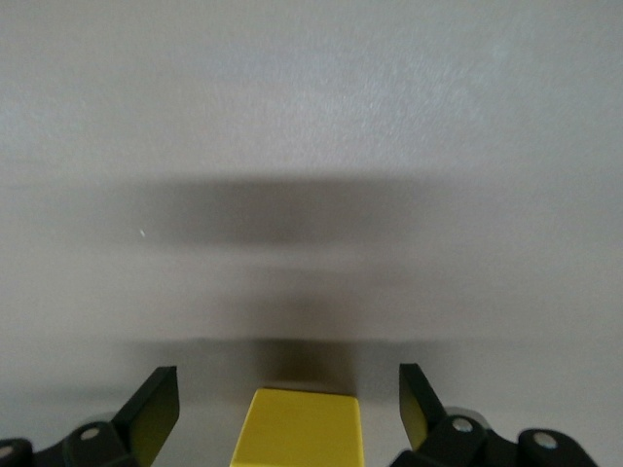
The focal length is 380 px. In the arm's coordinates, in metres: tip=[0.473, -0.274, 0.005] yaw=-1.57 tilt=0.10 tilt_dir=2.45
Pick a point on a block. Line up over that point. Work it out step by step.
Block: pixel (298, 428)
Where the gripper would land: (293, 354)
Offset right in the picture ~ 0.005 m
Offset up in the picture ~ -0.021 m
Picture right, in the arm's axes = (cos(yaw), sin(yaw)) = (cos(-1.57), sin(-1.57)) = (0.001, -1.000)
Picture up, in the arm's axes = (-sin(yaw), cos(yaw)) = (1.000, 0.001)
Move = offset right * picture right + offset up * picture up = 0.005 * (0.001, -1.000) + (-0.021) * (1.000, 0.001) = (-0.021, -0.005) m
New position = tip + move = (0.473, -0.274) + (-0.021, -0.005) = (0.452, -0.279) m
Distance to move = sqrt((-0.021)**2 + (-0.005)**2) = 0.022 m
Lined up to begin with (within 0.02 m)? 0.022 >= 0.02, so no
